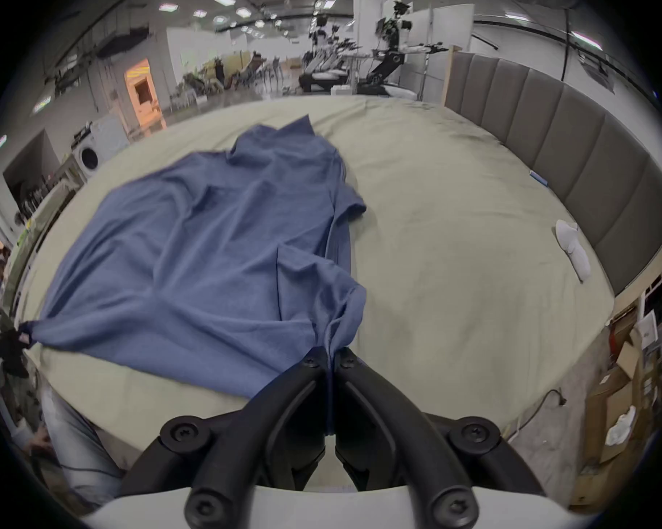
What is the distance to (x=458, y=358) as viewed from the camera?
0.145 m

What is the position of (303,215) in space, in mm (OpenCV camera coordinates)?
(-30, -53, 219)

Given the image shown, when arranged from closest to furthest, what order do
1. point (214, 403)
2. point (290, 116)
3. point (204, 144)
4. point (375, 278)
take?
point (214, 403)
point (375, 278)
point (204, 144)
point (290, 116)

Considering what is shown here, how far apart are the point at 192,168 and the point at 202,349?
294 mm

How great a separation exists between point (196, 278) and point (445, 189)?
0.355 meters

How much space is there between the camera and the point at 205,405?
0.117m

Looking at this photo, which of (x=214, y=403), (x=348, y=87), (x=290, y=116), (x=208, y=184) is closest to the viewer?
(x=214, y=403)

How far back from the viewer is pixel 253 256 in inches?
7.31

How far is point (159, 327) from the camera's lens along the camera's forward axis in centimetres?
14.1

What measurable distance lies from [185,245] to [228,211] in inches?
2.48

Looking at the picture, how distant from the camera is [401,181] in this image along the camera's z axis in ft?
0.947

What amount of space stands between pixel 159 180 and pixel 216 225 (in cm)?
22.2

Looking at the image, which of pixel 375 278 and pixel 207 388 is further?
pixel 375 278

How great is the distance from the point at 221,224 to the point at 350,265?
147 millimetres

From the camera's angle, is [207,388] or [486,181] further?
[486,181]

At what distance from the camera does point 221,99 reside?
11.629 feet

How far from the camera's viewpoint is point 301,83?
2760 millimetres

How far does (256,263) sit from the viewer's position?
6.93 inches

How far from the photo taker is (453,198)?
0.271 metres

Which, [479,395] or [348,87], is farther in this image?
[348,87]

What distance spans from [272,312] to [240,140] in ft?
0.988

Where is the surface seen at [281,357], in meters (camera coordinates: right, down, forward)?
(-0.035, 0.065, 0.131)

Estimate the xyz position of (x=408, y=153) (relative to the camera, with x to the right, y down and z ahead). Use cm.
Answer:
(15.1, -21.6, 34.9)
